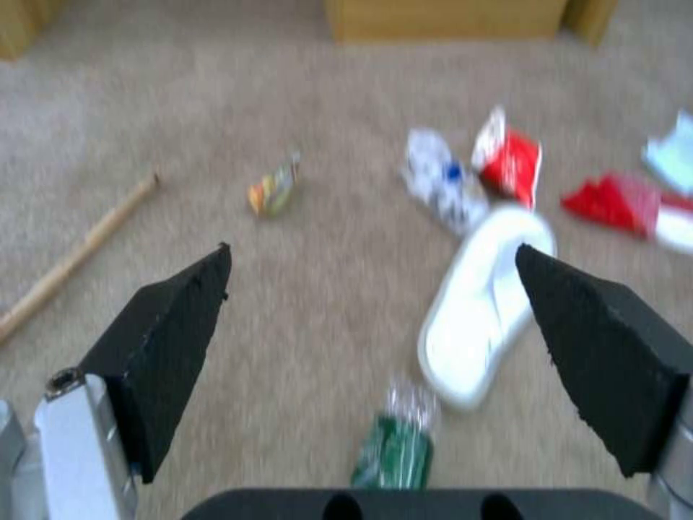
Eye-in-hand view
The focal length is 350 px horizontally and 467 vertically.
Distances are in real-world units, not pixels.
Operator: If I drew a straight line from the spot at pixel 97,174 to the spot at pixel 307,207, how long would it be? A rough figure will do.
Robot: Approx. 32 cm
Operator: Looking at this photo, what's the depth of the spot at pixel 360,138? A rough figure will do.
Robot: Approx. 60 cm
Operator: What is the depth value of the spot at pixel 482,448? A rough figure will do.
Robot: Approx. 34 cm
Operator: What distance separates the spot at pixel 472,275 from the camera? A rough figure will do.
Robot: Approx. 41 cm
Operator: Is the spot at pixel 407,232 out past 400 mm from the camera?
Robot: Yes
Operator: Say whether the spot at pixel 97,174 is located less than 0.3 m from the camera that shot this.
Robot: No
